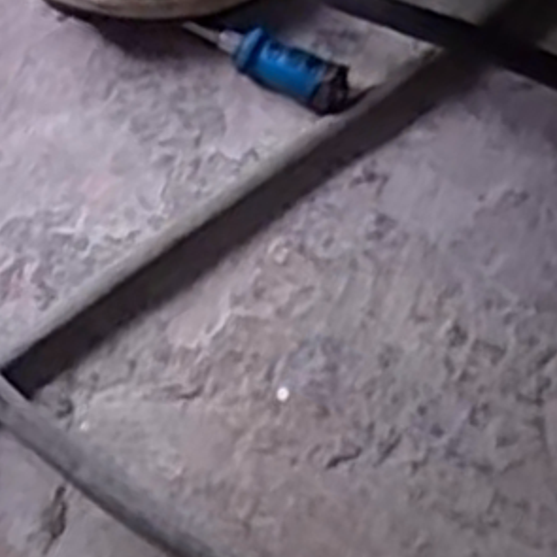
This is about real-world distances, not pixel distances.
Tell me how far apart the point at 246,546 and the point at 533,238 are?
0.739 feet

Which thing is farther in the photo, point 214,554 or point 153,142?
point 153,142

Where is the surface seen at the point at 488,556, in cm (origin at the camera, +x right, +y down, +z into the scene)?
(10.5, 13.9, 64.5)

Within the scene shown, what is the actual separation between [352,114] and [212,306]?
0.13m

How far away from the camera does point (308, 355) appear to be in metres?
0.65

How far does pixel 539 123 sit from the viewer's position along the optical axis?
69.6 cm

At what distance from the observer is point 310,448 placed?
25.38 inches

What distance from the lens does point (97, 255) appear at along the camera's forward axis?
651mm

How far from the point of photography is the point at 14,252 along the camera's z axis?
651 mm

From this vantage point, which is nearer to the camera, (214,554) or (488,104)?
(214,554)

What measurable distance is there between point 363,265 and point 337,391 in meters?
0.07

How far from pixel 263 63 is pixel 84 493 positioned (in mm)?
245

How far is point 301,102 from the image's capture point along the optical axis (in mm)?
665

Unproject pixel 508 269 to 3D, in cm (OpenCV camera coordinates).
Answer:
(12.3, -0.6, 67.4)

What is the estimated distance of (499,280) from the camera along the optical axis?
2.206 feet

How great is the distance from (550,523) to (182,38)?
325 millimetres

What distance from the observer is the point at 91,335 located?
63.8 centimetres

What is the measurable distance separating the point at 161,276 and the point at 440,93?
0.19m

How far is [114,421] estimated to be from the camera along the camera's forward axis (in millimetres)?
634

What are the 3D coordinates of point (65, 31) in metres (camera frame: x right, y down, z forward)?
(-0.120, -0.140, 0.679)
